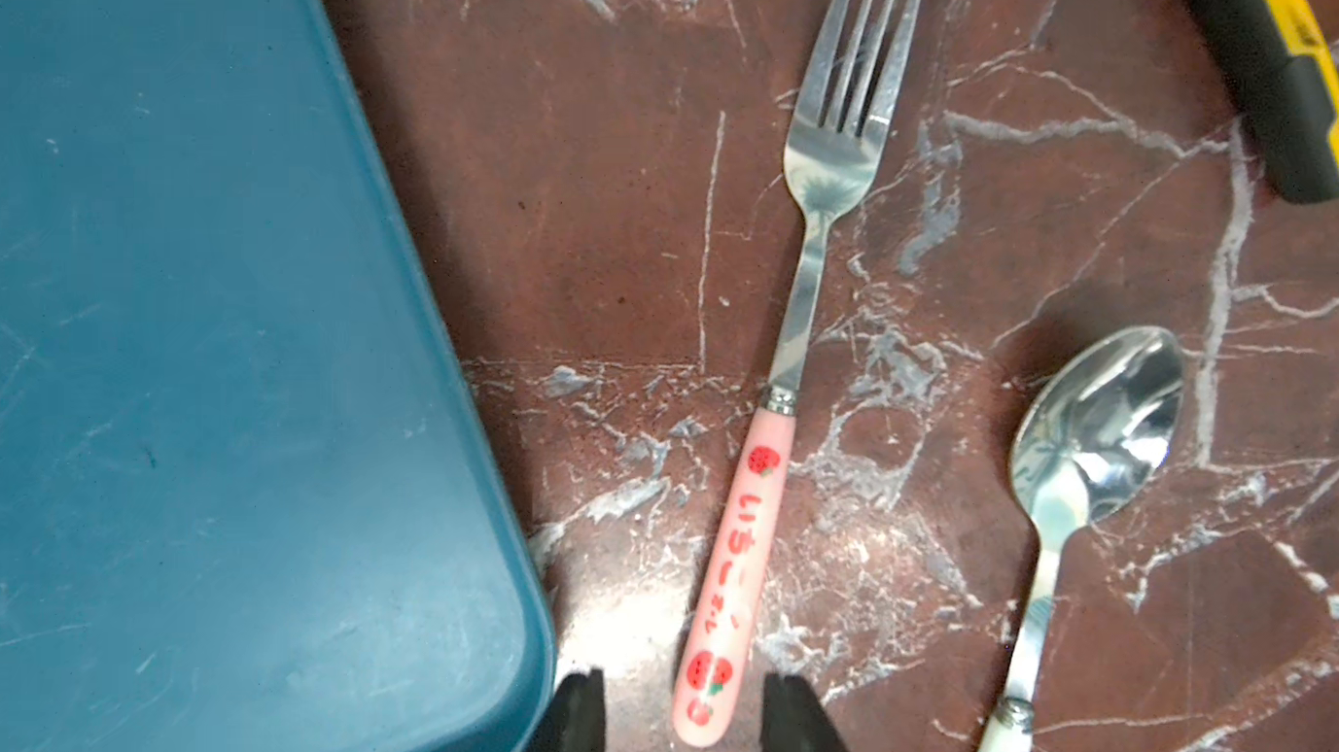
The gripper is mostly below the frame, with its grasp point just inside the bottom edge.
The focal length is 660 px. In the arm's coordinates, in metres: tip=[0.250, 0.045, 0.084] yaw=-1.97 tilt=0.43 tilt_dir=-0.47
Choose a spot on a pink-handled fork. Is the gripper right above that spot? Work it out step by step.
Pink-handled fork: pixel (734, 568)
Where the gripper would land: (674, 535)
Error right in the picture ~ 0.015 m
Error up in the picture ~ -0.004 m
Picture right, in the arm's axes = (cos(yaw), sin(yaw)) = (cos(-1.97), sin(-1.97)) = (-0.389, -0.921)
Picture up, in the arm's axes = (-sin(yaw), cos(yaw)) = (0.921, -0.389)
Move = error right * picture right + error up * picture up = 0.015 * (-0.389, -0.921) + (-0.004) * (0.921, -0.389) = (-0.010, -0.012) m
Target = tip + move = (0.250, 0.045) + (-0.010, -0.012) = (0.240, 0.033) m
Length of the move = sqrt((-0.010)**2 + (-0.012)**2) = 0.016 m
Lined up (within 0.02 m)? 0.016 < 0.02, so yes
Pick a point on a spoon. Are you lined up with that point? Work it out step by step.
Spoon: pixel (1091, 427)
Where the gripper would land: (674, 535)
Error right in the picture ~ 0.099 m
Error up in the picture ~ 0.029 m
Picture right, in the arm's axes = (cos(yaw), sin(yaw)) = (cos(-1.97), sin(-1.97)) = (-0.389, -0.921)
Picture up, in the arm's axes = (-sin(yaw), cos(yaw)) = (0.921, -0.389)
Move = error right * picture right + error up * picture up = 0.099 * (-0.389, -0.921) + 0.029 * (0.921, -0.389) = (-0.012, -0.102) m
Target = tip + move = (0.250, 0.045) + (-0.012, -0.102) = (0.238, -0.057) m
Length of the move = sqrt((-0.012)**2 + (-0.102)**2) = 0.103 m
Lined up (within 0.02 m)? 0.103 >= 0.02, so no
